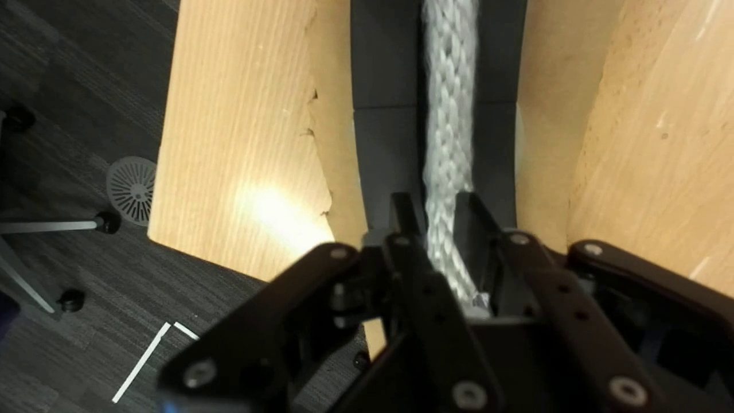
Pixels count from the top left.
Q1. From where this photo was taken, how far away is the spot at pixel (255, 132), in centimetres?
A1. approximately 25.8 centimetres

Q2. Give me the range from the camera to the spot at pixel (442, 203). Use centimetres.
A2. approximately 16.9 centimetres

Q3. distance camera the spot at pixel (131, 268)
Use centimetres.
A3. approximately 137.3 centimetres

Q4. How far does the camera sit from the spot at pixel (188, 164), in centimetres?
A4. approximately 27.1 centimetres

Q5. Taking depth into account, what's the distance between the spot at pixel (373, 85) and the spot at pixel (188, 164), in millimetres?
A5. approximately 160 millimetres

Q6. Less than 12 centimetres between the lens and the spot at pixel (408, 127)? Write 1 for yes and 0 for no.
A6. 0

